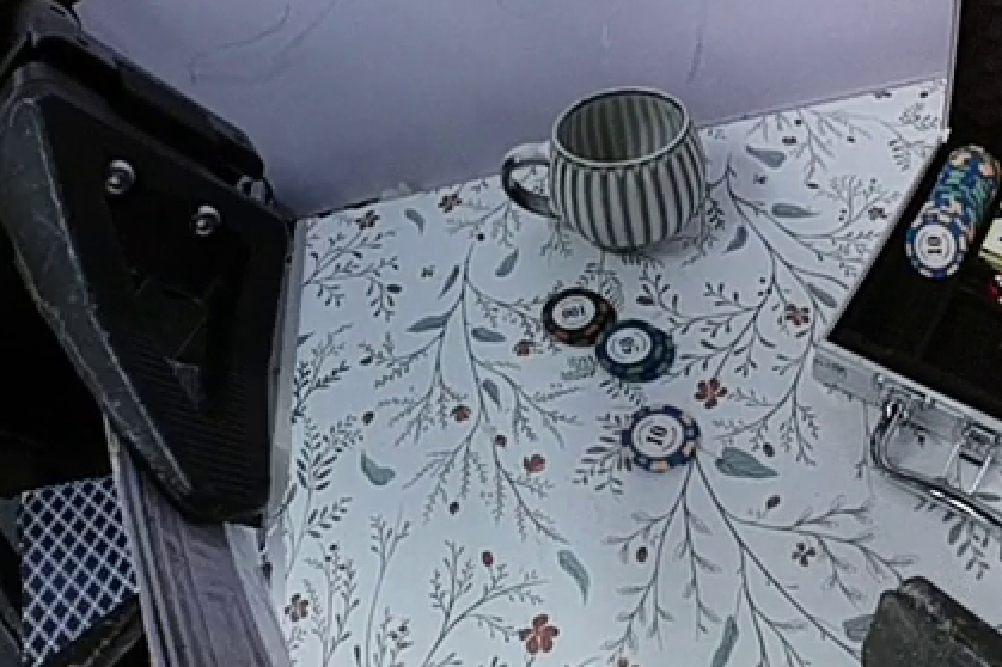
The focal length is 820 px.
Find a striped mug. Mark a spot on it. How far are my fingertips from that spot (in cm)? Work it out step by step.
Where the fingertips would meet: at (529, 645), depth ~ 9.3 cm
Striped mug: at (601, 166), depth ~ 47.7 cm
Forward = object depth - fingertip depth = 47.7 - 9.3 = 38.4 cm
Right of the fingertips ~ 4.7 cm
Down from the fingertips ~ -8.9 cm
Straight-line distance = sqrt(forward**2 + right**2 + down**2) = sqrt(38.4**2 + 4.7**2 + (-8.9)**2) = 39.7 cm
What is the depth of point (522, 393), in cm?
46.3
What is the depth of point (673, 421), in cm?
42.6
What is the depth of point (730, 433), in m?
0.42
